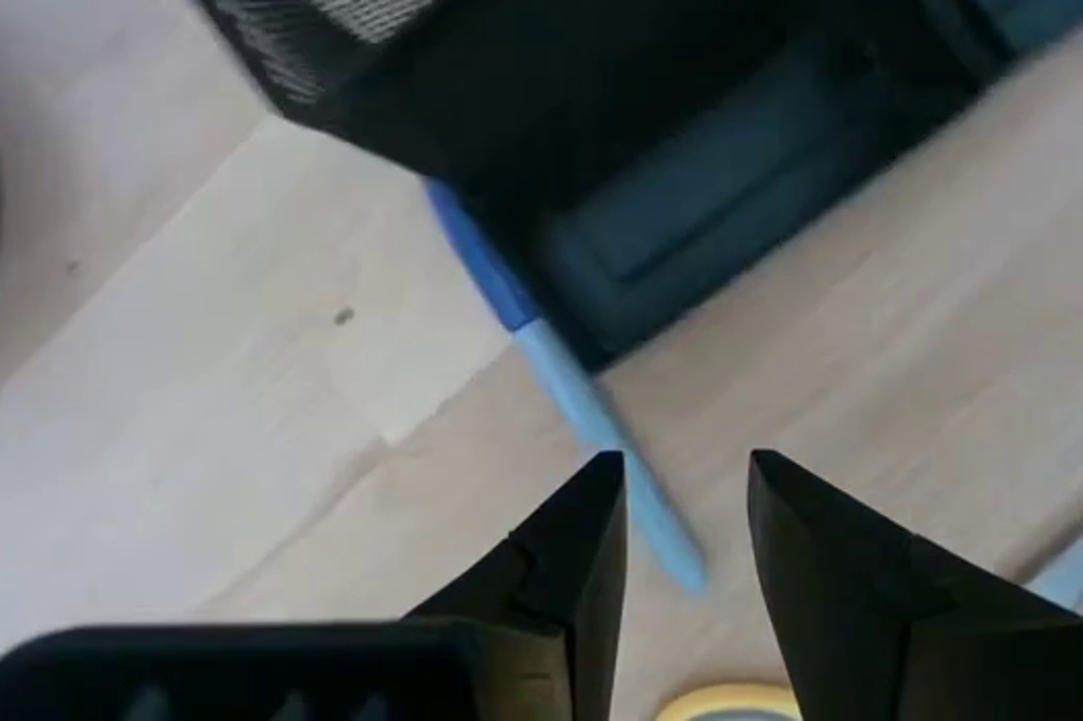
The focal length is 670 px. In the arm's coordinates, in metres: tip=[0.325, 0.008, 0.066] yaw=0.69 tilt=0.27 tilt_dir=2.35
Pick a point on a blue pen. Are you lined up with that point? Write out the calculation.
Blue pen: pixel (569, 387)
Going straight down, the gripper lands at: (664, 403)
Offset right in the image ≈ -0.025 m
Offset up in the image ≈ 0.005 m
Image right, in the arm's axes = (cos(yaw), sin(yaw)) = (cos(0.69), sin(0.69)) = (0.771, 0.637)
Image up, in the arm's axes = (-sin(yaw), cos(yaw)) = (-0.637, 0.771)
Move = offset right × image right + offset up × image up = -0.025 × (0.771, 0.637) + 0.005 × (-0.637, 0.771) = (-0.022, -0.012) m
Target = tip + move = (0.325, 0.008) + (-0.022, -0.012) = (0.303, -0.004) m
Distance to move = √((-0.022)² + (-0.012)²) = 0.025 m
Lined up (within 0.02 m)? 0.025 ≥ 0.02, so no
